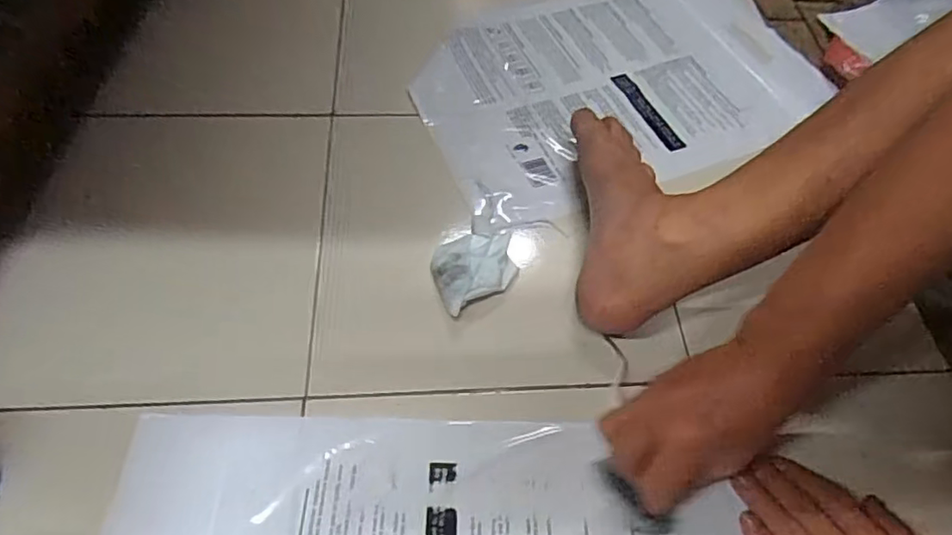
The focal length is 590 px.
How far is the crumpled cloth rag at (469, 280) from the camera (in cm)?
49.2
